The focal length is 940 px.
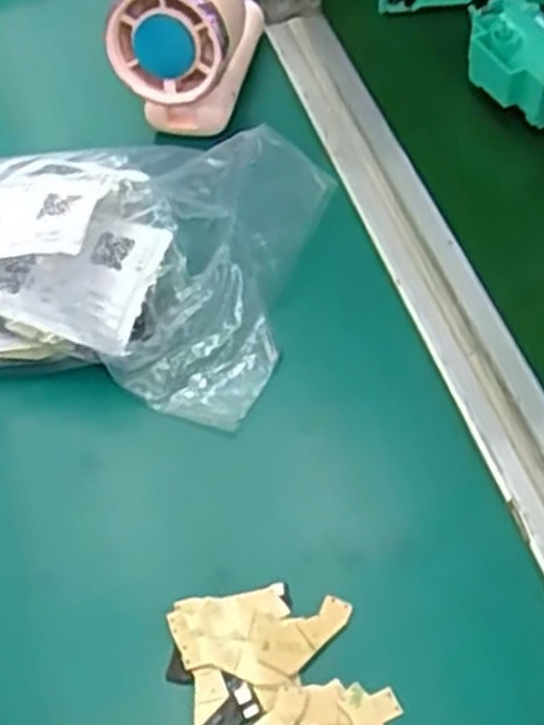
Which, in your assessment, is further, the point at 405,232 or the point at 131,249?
the point at 405,232

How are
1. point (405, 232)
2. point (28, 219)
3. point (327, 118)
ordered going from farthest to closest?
point (327, 118), point (405, 232), point (28, 219)

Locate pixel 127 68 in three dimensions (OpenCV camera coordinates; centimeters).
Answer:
(-7.0, -14.3, 46.6)

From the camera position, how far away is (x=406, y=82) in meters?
0.590

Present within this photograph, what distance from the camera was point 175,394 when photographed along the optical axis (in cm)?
39.7

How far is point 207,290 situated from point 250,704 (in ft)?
0.564

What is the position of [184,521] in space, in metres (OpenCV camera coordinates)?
(-0.034, 0.062, 0.361)

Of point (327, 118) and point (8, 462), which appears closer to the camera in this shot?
point (8, 462)

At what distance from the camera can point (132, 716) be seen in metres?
0.317

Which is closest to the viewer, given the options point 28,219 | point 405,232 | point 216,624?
point 216,624

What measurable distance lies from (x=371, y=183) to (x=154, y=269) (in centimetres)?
13.7

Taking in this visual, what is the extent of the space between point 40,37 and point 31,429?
11.84 inches

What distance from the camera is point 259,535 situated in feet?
1.165

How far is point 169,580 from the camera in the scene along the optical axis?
0.345m

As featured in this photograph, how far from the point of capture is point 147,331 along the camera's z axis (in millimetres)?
394

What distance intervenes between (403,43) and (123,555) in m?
0.382

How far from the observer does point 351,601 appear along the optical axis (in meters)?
0.339

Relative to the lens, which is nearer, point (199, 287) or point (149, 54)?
point (199, 287)

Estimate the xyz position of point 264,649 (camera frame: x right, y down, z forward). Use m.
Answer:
(-0.003, 0.100, 0.326)

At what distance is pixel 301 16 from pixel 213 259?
0.774 feet

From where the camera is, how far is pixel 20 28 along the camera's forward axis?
59.5 cm

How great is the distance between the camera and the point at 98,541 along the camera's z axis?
0.360 metres

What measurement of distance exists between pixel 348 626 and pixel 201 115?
27.5cm
